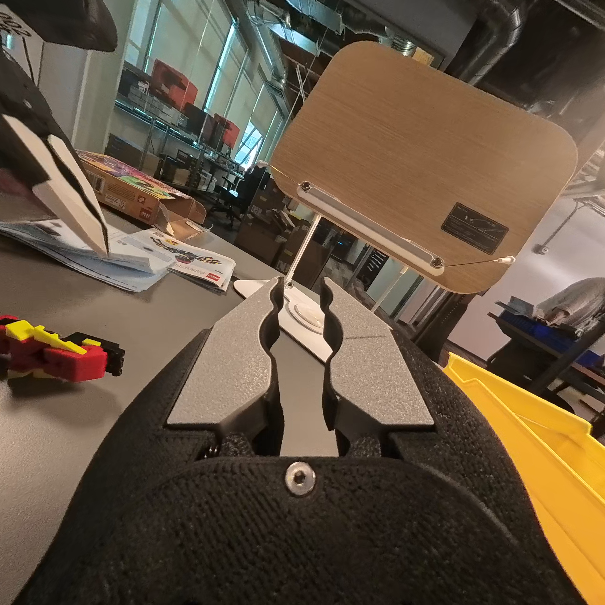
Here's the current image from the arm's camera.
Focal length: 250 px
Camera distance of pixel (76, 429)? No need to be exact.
It's roughly 0.13 meters from the lens.
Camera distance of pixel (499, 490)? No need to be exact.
It's roughly 0.05 meters from the lens.
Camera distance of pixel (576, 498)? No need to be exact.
It's roughly 0.13 meters from the lens.
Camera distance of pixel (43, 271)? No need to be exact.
It's roughly 0.21 meters from the lens.
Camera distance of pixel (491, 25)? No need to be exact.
It's roughly 1.90 meters from the lens.
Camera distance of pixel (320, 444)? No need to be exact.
It's roughly 0.20 meters from the lens.
